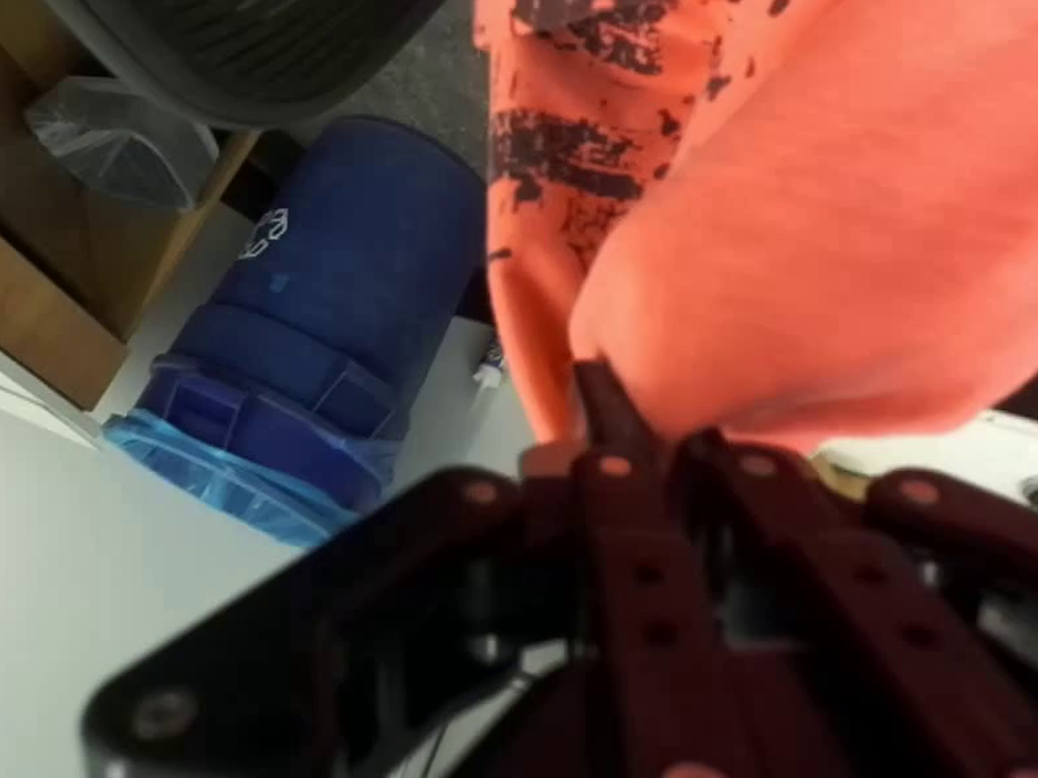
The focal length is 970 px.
Measure the width of the blue bin near <347, 289> from the image.
Answer:
0.51 m
I need the length of the blue bin near <347, 289>.
Answer:
1.00 m
